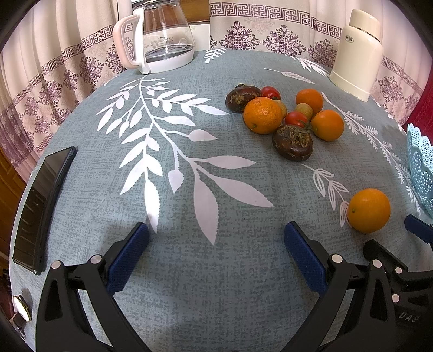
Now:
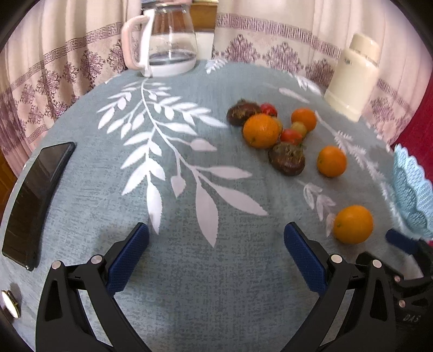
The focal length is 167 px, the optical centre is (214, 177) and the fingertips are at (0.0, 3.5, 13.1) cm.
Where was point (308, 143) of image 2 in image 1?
[315, 125]
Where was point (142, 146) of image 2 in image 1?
[139, 143]
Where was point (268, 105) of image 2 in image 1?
[270, 88]
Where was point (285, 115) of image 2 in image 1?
[290, 98]
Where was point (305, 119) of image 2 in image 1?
[310, 100]
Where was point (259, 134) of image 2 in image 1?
[260, 119]
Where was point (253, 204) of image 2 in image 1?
[256, 195]
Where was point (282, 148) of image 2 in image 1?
[286, 132]
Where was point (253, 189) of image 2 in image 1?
[257, 178]
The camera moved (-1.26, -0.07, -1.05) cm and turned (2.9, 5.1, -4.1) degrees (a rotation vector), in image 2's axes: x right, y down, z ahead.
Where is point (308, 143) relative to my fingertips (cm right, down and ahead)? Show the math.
In image 1: (315, 125)
Lens distortion: too large to triangulate
Depth ~ 20.1 cm
Right of the camera ~ 12.9 cm
Down from the camera ~ -4.6 cm
Offset = (right, down, depth) - fingertips = (12.9, -4.6, 20.1) - (0.0, 3.5, 13.1) = (12.9, -8.1, 7.0) cm
Is that point where the fingertips would close? no
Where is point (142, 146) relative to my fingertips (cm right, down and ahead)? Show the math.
In image 1: (139, 143)
Lens distortion: small
Corrected for the turn = (139, 143) rotated by (-2.9, -5.1, 4.1) degrees = (124, 144)
Disparity in x = 124 - 142 = -18 px
Pixels from centre = 124 - 214 = -90 px
Depth = (focal length * move right - pixels from centre * move ahead) / disparity = (167 * (-1.26) - (-90) * (-1.05)) / (-18) = (-210.42 - 94.5) / (-18) = -304.92 / (-18) = 16.9 cm
Right of the camera ~ -8.0 cm
Down from the camera ~ -3.4 cm
Offset = (right, down, depth) - fingertips = (-8.0, -3.4, 16.9) - (0.0, 3.5, 13.1) = (-8.0, -6.9, 3.8) cm
Is that point where the fingertips would close? no
